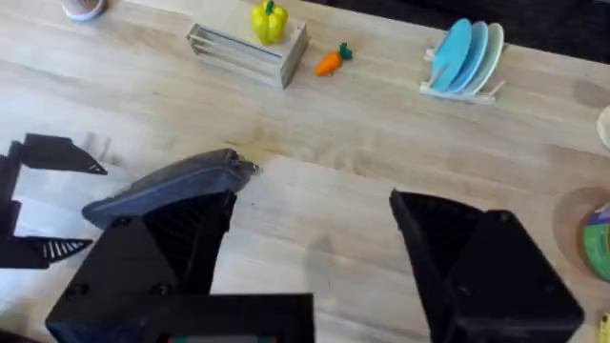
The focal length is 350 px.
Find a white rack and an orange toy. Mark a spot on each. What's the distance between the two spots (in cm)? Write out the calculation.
White rack: pixel (479, 98), depth ≈ 60.6 cm
Orange toy: pixel (334, 60), depth ≈ 62.5 cm
Offset in the image plane ≈ 26.2 cm
Depth offset = 62.5 - 60.6 = 1.9 cm
Distance = √(offset in the image plane² + depth offset²) = √(26.2² + 1.9²) = 26.3 cm
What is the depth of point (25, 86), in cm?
65.2
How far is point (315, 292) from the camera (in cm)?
54.6
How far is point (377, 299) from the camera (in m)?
0.542
